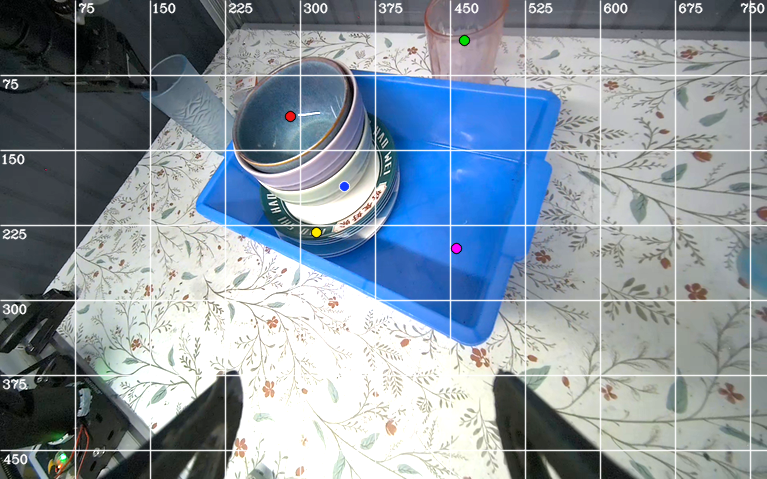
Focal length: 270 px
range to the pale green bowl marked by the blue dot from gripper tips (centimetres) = 24
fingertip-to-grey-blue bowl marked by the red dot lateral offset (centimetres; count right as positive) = -10
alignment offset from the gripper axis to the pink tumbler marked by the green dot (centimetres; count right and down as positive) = +10, -13
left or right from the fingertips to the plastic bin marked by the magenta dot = right
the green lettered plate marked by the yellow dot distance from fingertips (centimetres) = 26
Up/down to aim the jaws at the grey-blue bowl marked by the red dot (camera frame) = up
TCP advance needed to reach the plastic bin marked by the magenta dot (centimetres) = 22
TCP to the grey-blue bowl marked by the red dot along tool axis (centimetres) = 32
